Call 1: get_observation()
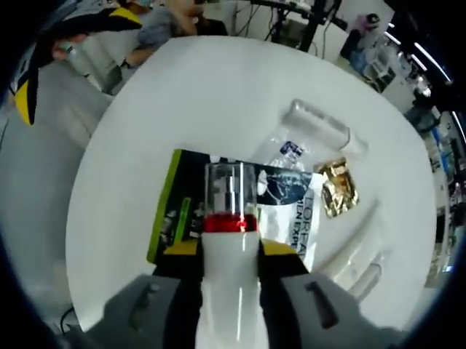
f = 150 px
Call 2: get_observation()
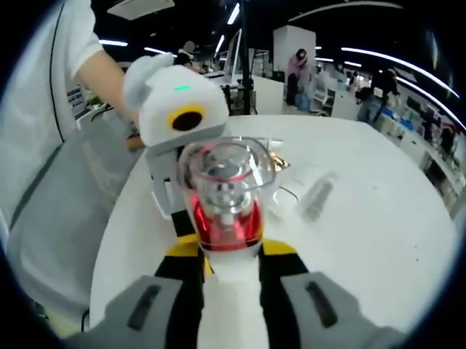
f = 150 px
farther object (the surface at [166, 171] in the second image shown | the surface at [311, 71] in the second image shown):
surface at [311, 71] in the second image shown
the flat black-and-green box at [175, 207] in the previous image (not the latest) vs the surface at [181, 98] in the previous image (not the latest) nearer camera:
flat black-and-green box at [175, 207] in the previous image (not the latest)
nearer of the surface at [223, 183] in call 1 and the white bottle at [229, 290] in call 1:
white bottle at [229, 290] in call 1
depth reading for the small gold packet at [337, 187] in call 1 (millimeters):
146
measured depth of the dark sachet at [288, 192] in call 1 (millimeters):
139
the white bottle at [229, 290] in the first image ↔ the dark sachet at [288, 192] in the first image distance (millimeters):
100
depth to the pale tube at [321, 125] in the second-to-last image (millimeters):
146
